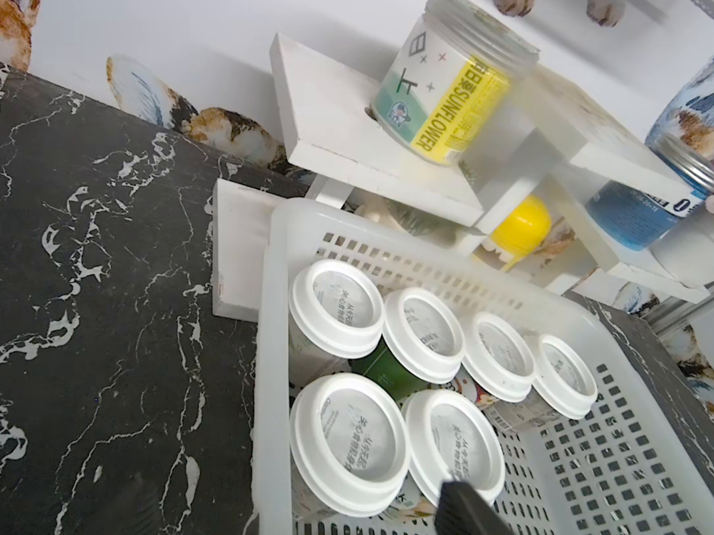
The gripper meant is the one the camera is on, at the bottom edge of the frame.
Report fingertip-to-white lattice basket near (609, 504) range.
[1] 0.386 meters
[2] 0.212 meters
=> 1
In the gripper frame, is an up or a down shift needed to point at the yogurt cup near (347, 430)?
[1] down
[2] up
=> 1
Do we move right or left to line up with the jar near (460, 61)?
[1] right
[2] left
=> 1
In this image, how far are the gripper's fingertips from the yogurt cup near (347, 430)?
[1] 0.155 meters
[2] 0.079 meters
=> 1
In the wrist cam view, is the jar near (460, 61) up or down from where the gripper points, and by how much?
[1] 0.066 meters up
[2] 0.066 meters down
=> 1
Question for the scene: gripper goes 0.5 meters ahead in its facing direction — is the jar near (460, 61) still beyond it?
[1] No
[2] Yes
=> 1
